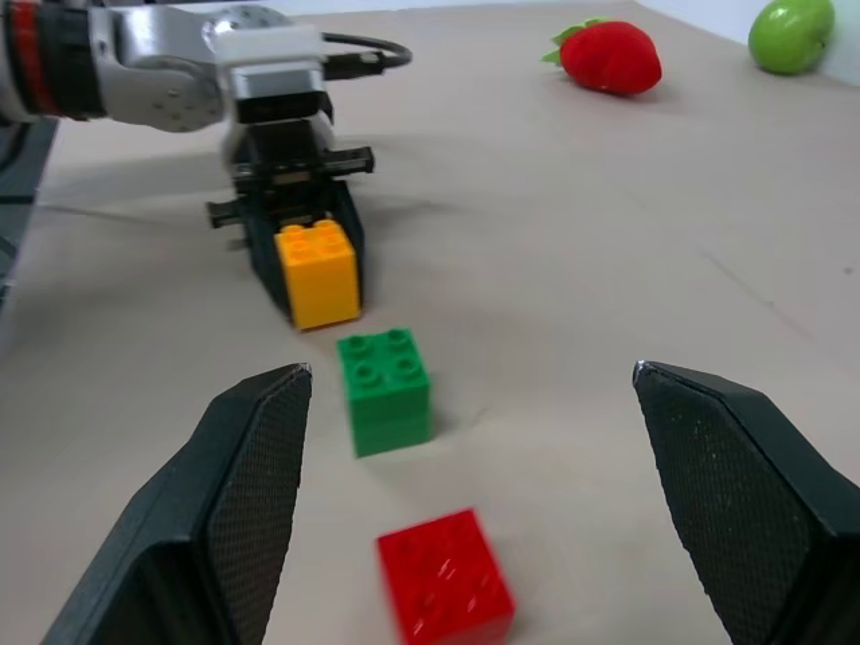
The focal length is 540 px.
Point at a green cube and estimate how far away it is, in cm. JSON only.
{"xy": [386, 379], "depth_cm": 19.3}
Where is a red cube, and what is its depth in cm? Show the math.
Position in the image: (449, 594)
Opposite edges: (391, 603), (500, 571)
Span in the image = √((500 − 391)² + (603 − 571)²) = 114 px
Real span ≈ 3.0 cm
Distance from the camera = focal length × real span / span in the image = 540 × 3.0 / 114 = 14.2 cm
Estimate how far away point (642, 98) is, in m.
0.517
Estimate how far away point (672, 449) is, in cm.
8.8
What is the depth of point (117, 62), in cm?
27.4
